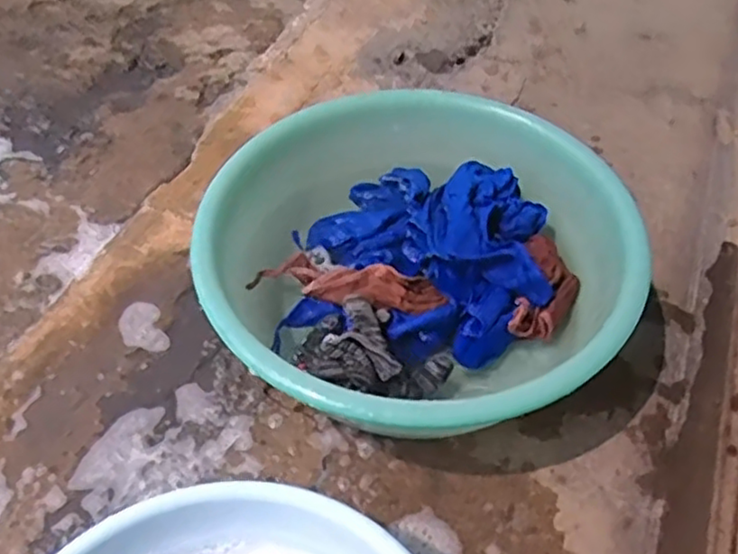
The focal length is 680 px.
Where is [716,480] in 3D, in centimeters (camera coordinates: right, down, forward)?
(27.9, 16.3, 54.8)

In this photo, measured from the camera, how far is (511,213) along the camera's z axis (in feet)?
2.02

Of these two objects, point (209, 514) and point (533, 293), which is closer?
point (209, 514)

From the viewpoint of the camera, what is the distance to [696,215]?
2.397ft

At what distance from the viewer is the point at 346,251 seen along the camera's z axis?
2.047ft

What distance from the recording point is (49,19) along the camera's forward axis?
101.2cm

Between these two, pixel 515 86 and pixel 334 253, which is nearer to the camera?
pixel 334 253

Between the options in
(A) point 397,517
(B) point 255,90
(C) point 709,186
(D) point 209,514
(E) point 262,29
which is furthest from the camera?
(E) point 262,29

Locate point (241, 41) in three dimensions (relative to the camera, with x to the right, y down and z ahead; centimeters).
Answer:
(-17.7, -32.7, 95.1)

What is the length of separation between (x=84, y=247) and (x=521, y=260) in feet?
1.43

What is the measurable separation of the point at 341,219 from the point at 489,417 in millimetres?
269

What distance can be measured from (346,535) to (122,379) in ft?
0.92

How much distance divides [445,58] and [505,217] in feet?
1.25

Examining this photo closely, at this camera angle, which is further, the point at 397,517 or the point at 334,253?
the point at 334,253

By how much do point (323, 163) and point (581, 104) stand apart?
1.147 feet

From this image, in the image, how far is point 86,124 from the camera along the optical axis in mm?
853

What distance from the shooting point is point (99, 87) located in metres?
0.90

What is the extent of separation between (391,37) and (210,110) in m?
0.28

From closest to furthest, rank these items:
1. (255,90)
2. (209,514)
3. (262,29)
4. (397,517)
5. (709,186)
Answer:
(209,514), (397,517), (709,186), (255,90), (262,29)

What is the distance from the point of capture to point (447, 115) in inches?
25.80

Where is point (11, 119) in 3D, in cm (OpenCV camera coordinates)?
(-45.1, -19.9, 86.3)

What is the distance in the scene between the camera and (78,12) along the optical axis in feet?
3.37

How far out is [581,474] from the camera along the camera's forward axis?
54.6 cm
